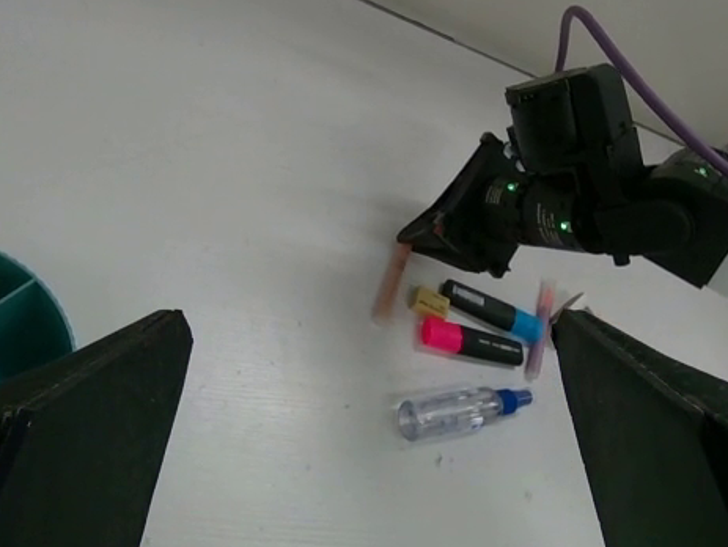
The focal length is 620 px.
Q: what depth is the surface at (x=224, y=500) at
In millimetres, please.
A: Depth: 408 millimetres.
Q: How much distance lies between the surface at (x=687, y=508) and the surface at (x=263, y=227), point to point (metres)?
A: 0.453 metres or so.
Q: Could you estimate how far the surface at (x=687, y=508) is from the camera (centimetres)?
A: I'd say 8.3 centimetres.
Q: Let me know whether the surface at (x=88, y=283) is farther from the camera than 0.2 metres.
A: Yes
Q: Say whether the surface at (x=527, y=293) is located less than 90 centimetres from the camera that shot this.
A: Yes
